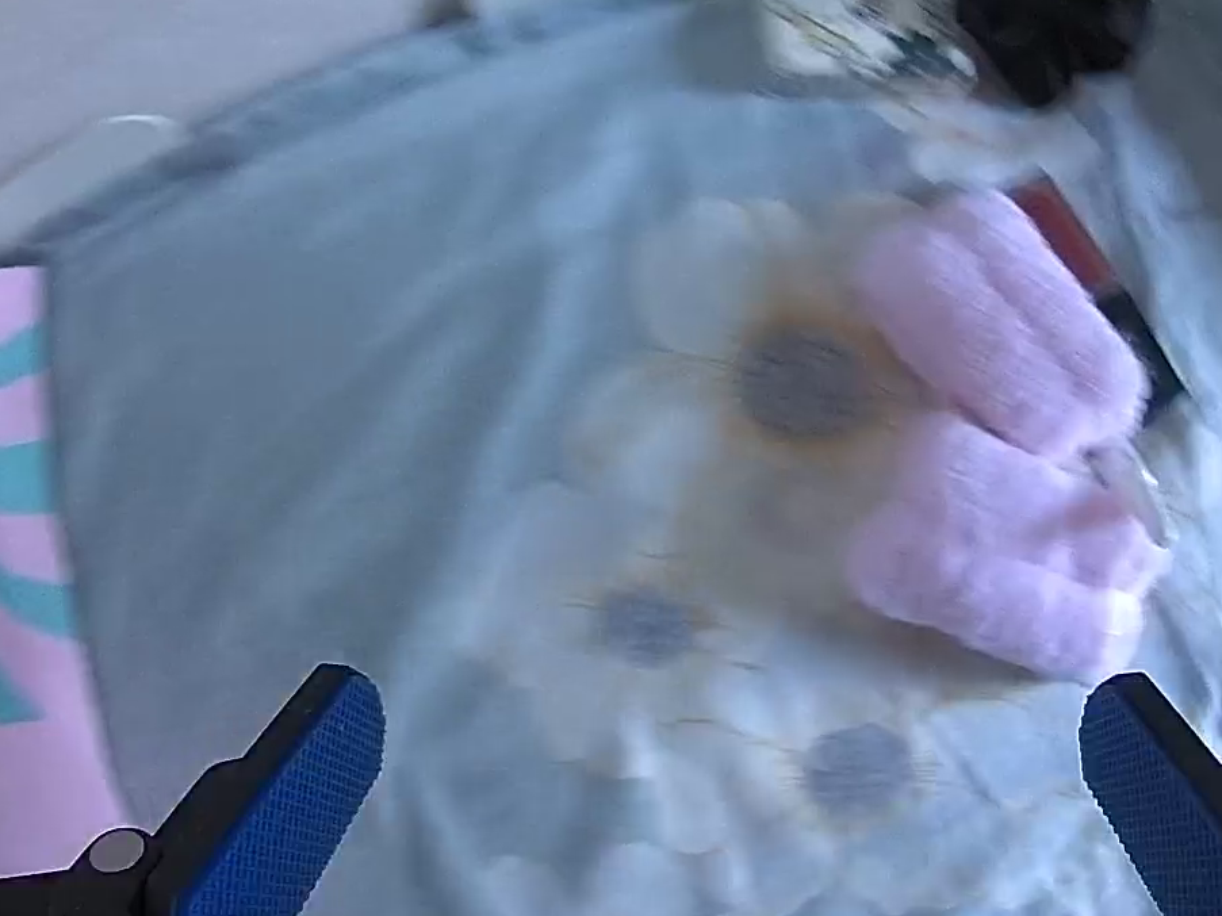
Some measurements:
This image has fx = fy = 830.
To grasp the pink fluffy cloth @ (x=992, y=547), what opening width is needed? A rough figure will do.
5 cm
The flowered sheet @ (x=474, y=376) is how far from the camera? A rough figure will do.
24 cm
